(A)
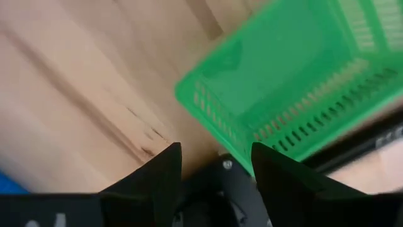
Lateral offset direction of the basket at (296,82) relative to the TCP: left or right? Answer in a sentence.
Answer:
For the basket at (296,82), it's right.
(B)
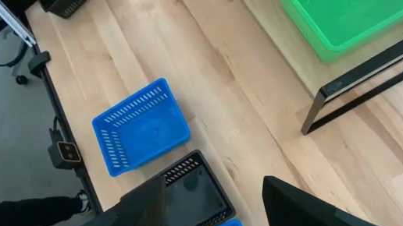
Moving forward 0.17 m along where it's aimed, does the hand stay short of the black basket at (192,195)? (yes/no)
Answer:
Yes.
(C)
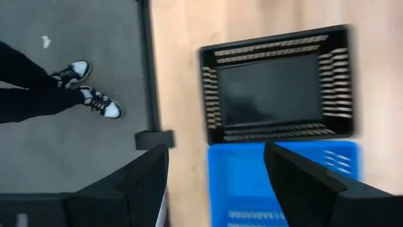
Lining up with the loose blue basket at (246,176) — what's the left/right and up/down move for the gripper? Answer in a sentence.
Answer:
Move 0.051 m to the right and 0.123 m down to align with the loose blue basket at (246,176).
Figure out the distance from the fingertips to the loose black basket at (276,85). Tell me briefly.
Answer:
0.188 m, roughly.
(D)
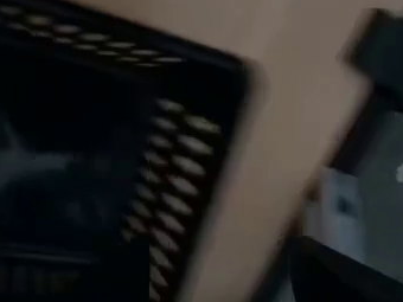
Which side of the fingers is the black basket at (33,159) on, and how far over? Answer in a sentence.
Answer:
I'd say 0.066 m to the left.
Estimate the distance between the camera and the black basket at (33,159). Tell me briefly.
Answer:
Looks like 0.136 m.
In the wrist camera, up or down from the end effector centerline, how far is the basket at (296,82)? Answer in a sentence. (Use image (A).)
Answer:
Go 0.015 m up.
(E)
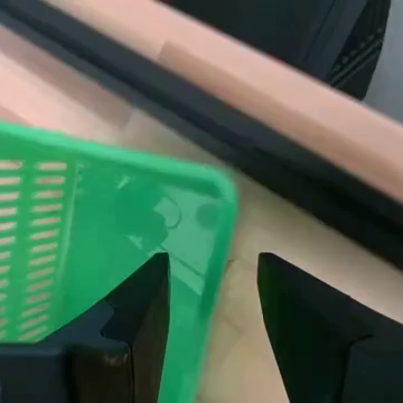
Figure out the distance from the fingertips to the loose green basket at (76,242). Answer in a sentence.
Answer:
It measures 0.112 m.
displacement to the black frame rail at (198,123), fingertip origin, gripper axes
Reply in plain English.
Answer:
Estimate: 0.005 m to the left, 0.034 m up and 0.061 m forward.
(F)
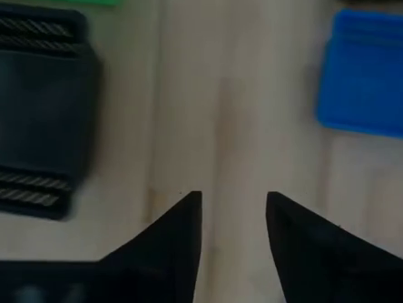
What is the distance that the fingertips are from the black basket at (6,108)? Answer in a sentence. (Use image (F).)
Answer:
I estimate 0.345 m.
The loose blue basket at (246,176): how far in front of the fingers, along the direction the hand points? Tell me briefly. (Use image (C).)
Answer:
0.138 m more.
